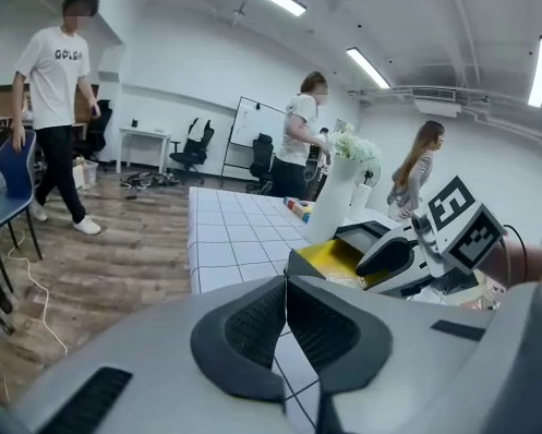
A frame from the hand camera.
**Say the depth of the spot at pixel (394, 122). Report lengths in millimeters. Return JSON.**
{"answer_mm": 3010}

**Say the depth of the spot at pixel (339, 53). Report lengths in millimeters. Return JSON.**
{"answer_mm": 2207}

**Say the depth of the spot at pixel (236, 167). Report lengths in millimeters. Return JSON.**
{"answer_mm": 3237}

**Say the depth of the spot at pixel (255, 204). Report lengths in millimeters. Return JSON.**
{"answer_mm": 580}

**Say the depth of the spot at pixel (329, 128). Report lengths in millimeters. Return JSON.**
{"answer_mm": 3651}

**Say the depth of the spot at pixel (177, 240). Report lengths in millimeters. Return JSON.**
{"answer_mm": 1398}

